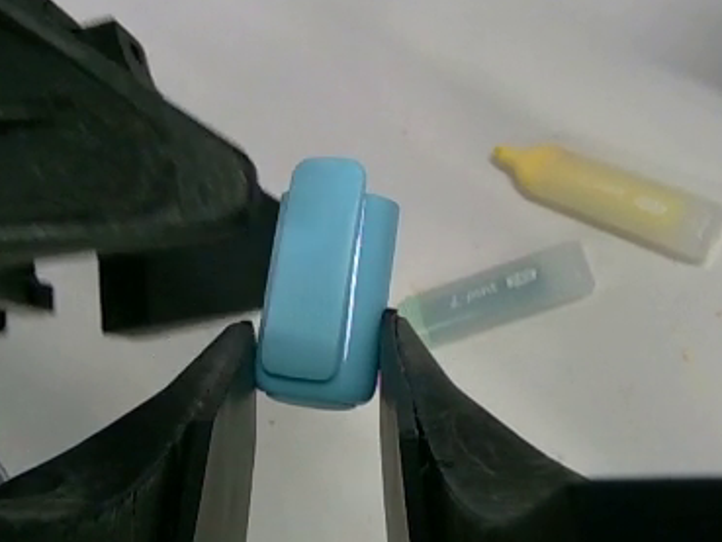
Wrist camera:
Relative to the camera, pixel (161,26) sits at a depth of 19 in.
From the lens, pixel (355,196) is about 6 in away.
Of pixel (67,202) and pixel (648,2), the camera is farther from pixel (648,2).
Pixel (362,458) appears at a camera distance of 13 in.
The depth at pixel (490,323) is 13 in.
Measured from the camera, pixel (423,180) is 15 in away.
